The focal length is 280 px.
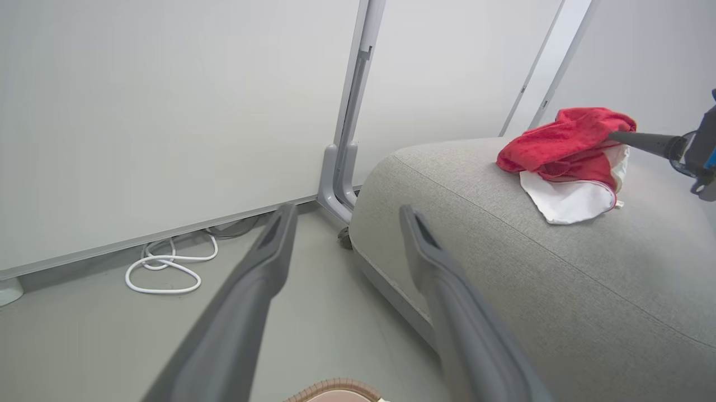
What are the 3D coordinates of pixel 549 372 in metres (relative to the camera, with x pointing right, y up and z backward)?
(0.235, -0.222, -0.323)

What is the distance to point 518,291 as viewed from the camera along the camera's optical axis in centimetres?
34.5

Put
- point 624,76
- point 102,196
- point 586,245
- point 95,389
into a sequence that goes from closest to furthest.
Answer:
1. point 586,245
2. point 95,389
3. point 102,196
4. point 624,76

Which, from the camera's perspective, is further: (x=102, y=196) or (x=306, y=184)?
(x=306, y=184)

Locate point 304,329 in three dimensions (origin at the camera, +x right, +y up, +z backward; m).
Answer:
(-0.107, -0.276, -0.542)

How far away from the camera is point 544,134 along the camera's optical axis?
41.3cm

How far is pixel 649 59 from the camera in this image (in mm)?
983

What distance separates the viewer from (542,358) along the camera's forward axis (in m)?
0.329

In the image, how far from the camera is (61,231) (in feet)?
1.491

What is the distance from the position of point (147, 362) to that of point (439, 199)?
0.551 meters

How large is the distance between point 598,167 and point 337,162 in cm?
61.0

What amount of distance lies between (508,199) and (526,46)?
1.097 metres

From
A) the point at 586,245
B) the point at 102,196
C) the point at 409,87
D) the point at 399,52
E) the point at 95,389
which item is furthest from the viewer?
the point at 409,87

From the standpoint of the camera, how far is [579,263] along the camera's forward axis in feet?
1.050

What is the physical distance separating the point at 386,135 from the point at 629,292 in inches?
28.06

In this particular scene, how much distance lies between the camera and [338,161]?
0.833 metres

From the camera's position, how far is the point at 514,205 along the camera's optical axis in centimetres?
39.4

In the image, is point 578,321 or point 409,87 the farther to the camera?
point 409,87

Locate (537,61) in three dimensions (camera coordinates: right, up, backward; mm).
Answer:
(830, 606, -1233)

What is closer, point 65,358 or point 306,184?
point 65,358

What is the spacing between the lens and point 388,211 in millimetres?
506

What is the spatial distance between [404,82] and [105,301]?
88.4cm

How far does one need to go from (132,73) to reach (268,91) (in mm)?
232
